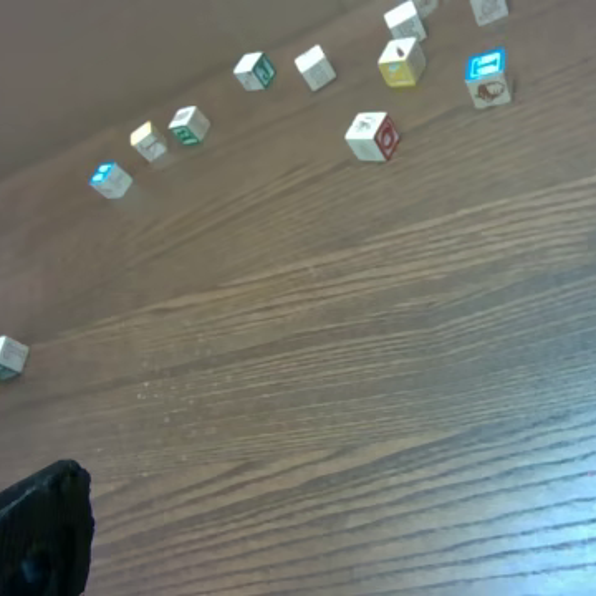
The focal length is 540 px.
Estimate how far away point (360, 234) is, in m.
0.426
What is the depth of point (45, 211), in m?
0.730
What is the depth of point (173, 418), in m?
0.413
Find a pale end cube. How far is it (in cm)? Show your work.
Pixel: (373, 138)
Endpoints: (345, 137), (398, 137)
Size in pixels = 398 − 345 = 53 px
Actual size ≈ 4.5 cm
Depth = focal length × actual size / size in pixels = 540 × 4.5 / 53 = 45.8 cm
